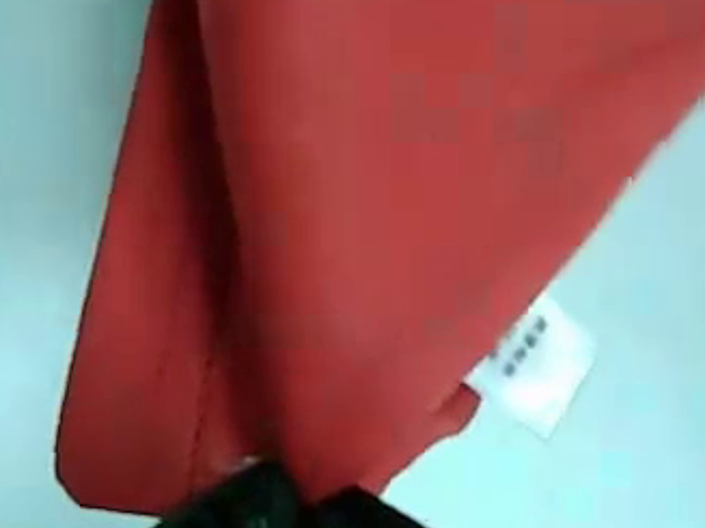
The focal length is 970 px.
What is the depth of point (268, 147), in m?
0.15
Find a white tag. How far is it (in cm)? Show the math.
Location: (533, 365)
Edge pixels: (504, 410), (581, 326)
Size in pixels = √((581 − 504)² + (410 − 326)²) = 114 px
True size ≈ 2.6 cm
Depth = focal length × true size ÷ size in pixels = 970 × 2.6 ÷ 114 = 22.1 cm
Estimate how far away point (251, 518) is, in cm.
12.1
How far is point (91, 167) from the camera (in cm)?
20.9
